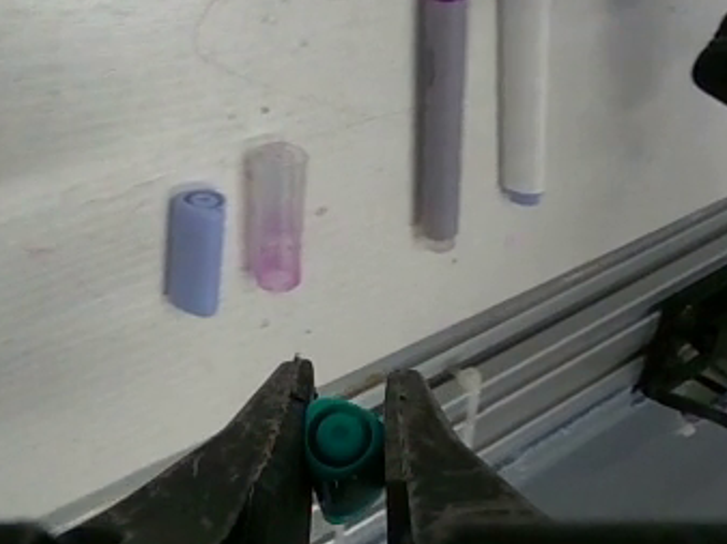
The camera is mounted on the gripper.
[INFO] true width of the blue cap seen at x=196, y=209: 1.3 centimetres.
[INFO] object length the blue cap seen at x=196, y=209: 3.1 centimetres.
